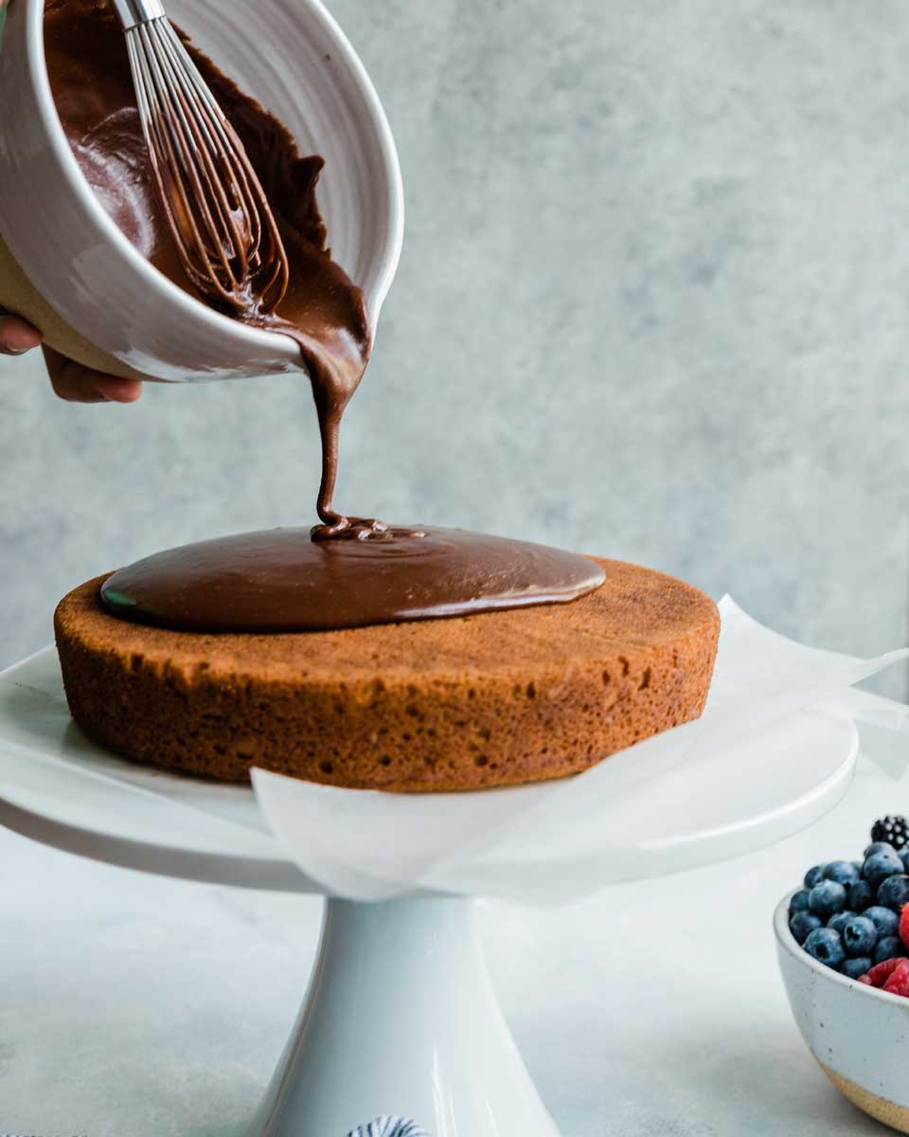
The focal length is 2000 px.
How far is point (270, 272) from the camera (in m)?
0.761
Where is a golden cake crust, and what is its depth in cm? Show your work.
Position in the image: (400, 687)
Opposite edges: (73, 705), (709, 673)
Size in pixels = √((709 - 73)² + (705 - 673)²) = 637 px
True size ≈ 21.3 cm
Depth = focal length · true size / size in pixels = 2000 · 21.3 / 637 = 66.9 cm
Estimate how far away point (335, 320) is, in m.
0.754
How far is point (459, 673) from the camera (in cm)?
65.5
